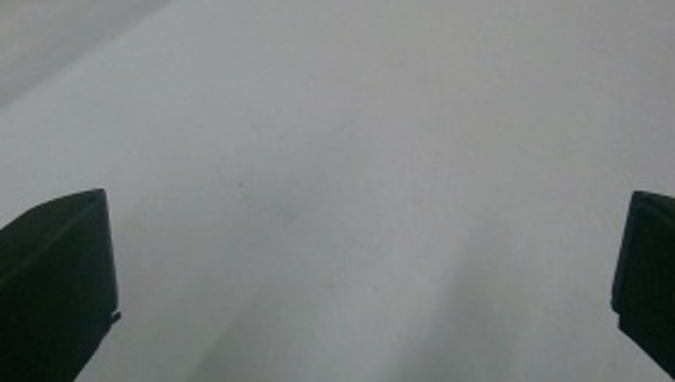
Out of the point at (306, 85) and the point at (59, 356), closest to the camera is the point at (59, 356).
Between the point at (514, 269) and the point at (666, 291), the one lying at greater depth is the point at (514, 269).
Relative to the camera, the point at (477, 66) sits at a depth of 7.6 inches.
Looking at the point at (252, 291) and the point at (260, 80), the camera sits closer to the point at (252, 291).
